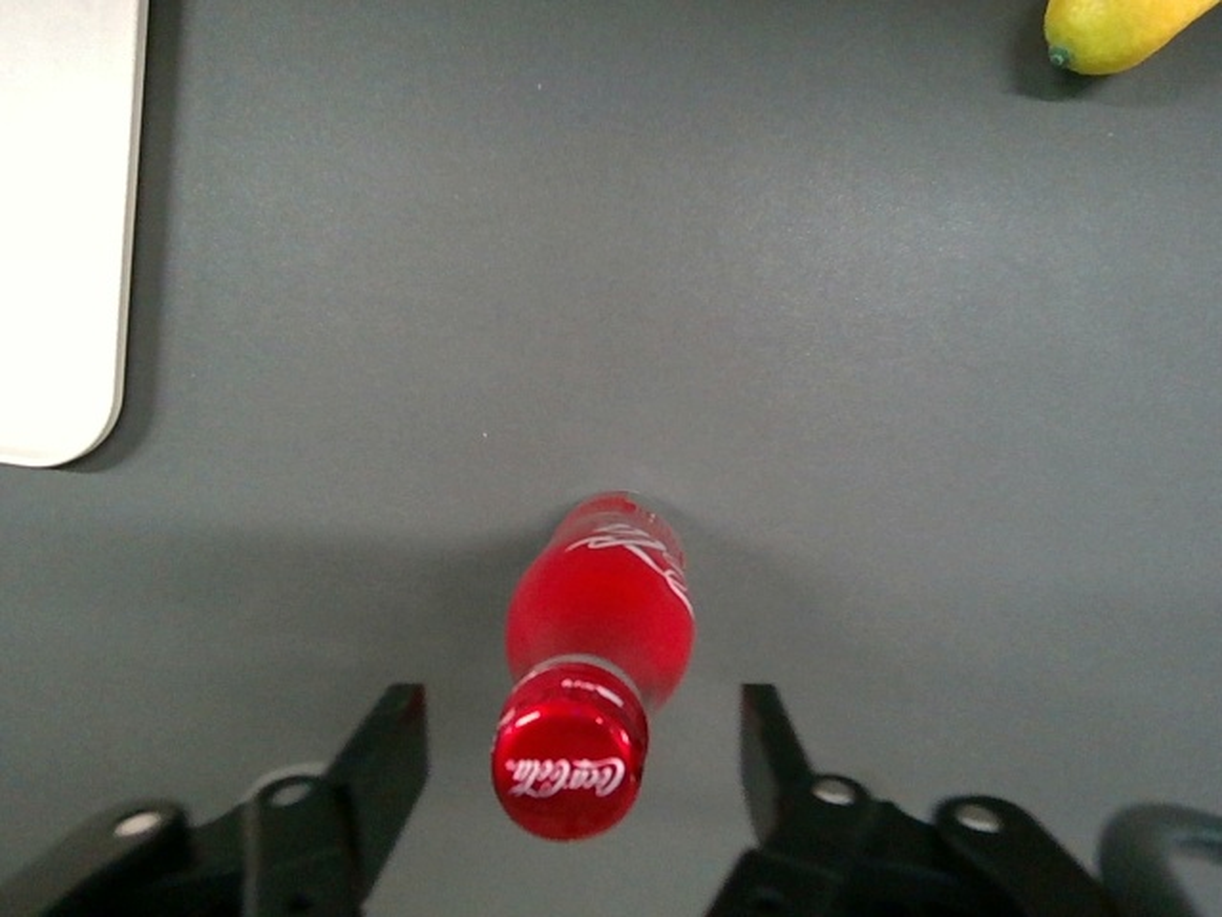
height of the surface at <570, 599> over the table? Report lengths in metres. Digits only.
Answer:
0.123
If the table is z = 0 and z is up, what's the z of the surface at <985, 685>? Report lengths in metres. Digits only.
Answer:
0.000
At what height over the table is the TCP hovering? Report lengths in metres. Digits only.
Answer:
0.157
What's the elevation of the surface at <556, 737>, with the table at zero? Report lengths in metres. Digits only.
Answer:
0.179
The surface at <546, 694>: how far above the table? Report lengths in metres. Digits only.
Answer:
0.174
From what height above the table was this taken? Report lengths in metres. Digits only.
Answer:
0.306
